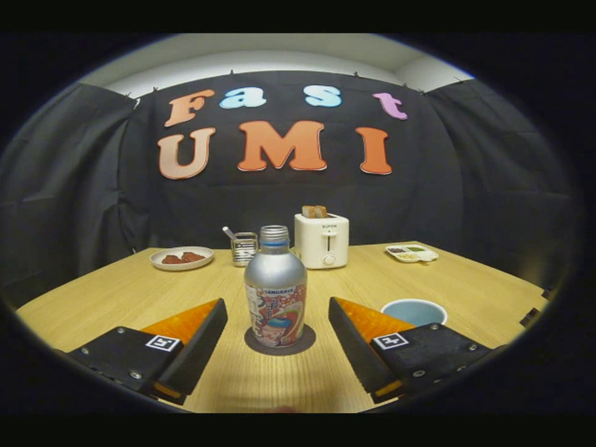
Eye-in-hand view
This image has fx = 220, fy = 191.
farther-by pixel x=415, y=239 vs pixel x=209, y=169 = 12 centimeters.
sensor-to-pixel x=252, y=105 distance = 73 centimeters.
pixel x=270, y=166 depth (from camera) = 74 centimeters.
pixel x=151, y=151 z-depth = 71 centimeters.
